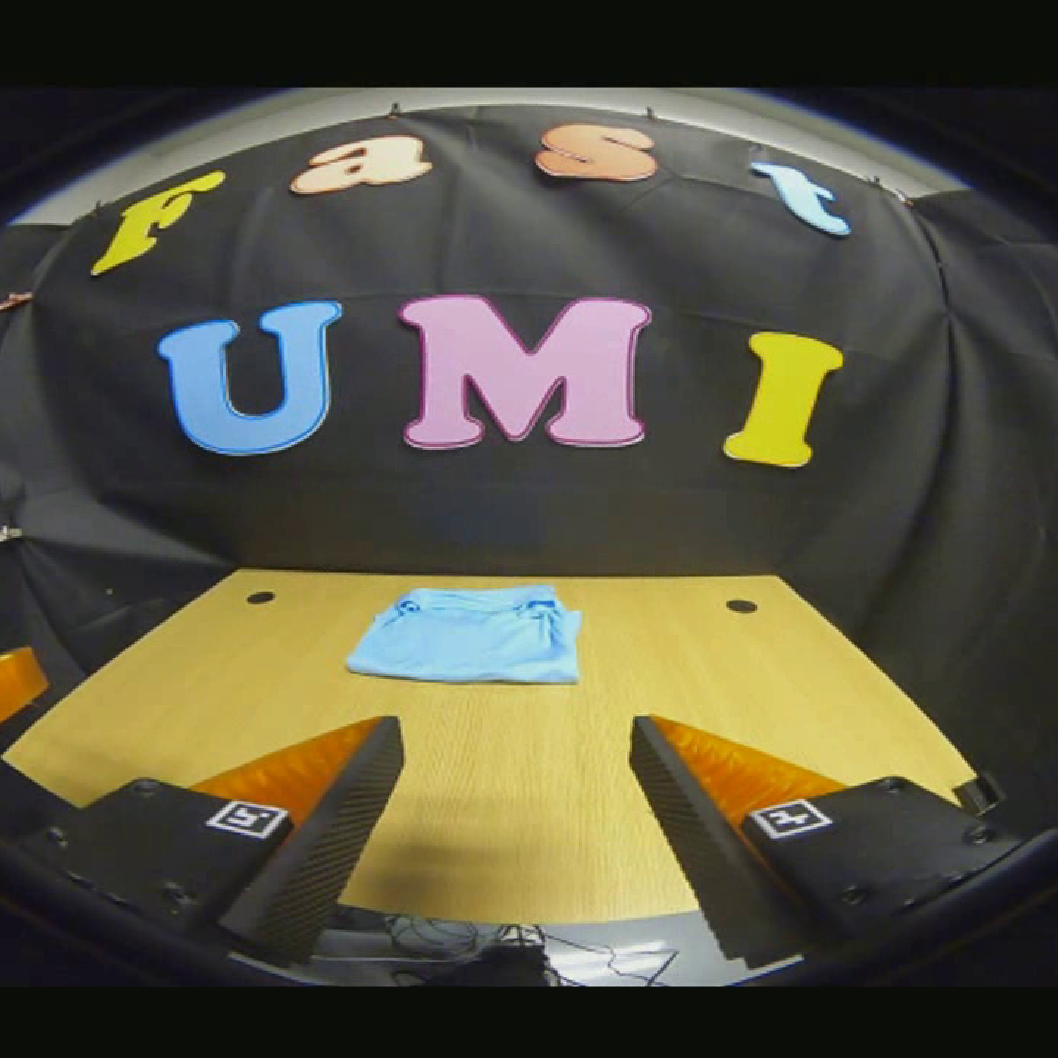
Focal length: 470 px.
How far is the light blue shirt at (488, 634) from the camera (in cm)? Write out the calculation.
Real size ~ 17.4 cm
Opposite edges: (365, 634), (576, 634)
Size in pixels = 576 - 365 = 211 px
Depth = focal length * real size / size in pixels = 470 * 17.4 / 211 = 38.8 cm
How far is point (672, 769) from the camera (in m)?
0.11
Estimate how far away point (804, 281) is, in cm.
31.4
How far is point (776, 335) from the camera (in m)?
0.34
